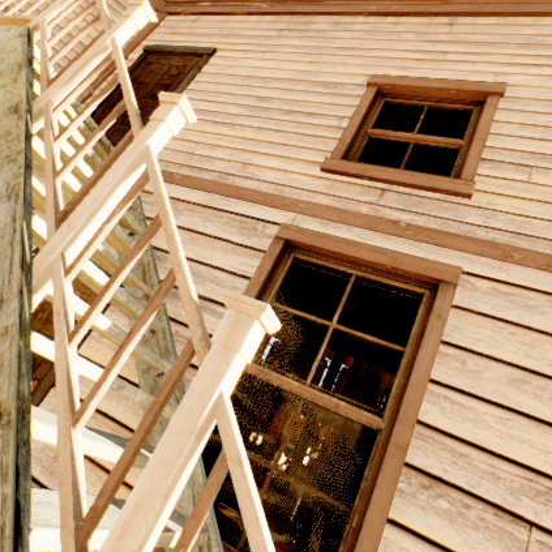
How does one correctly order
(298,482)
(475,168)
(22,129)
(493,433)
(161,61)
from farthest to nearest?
(161,61) > (475,168) > (298,482) > (493,433) > (22,129)

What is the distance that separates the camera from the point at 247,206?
3757 mm

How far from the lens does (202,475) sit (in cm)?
256

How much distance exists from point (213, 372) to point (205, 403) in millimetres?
93

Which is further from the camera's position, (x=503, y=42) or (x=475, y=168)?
(x=503, y=42)

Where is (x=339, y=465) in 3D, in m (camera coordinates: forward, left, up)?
(2.73, -0.40, -1.18)

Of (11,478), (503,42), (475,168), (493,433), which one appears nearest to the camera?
(11,478)

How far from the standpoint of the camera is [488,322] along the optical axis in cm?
272

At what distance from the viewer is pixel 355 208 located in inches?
136

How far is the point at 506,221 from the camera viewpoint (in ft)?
9.96

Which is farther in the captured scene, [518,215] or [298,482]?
[518,215]

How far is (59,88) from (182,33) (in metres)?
3.98

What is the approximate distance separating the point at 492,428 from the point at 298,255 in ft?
5.87

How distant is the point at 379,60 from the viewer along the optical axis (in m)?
4.34

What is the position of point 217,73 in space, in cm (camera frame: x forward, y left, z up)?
(500, 73, 251)

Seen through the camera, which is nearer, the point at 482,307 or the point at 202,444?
the point at 202,444

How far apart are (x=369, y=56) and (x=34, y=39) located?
323 cm

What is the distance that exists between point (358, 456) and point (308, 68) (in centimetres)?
396

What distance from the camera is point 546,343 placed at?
2.57 m

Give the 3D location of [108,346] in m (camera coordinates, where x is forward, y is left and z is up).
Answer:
(3.38, 1.33, -0.55)

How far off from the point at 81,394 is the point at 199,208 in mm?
1826

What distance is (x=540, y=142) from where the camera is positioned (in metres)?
3.30

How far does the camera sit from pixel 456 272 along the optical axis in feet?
9.53
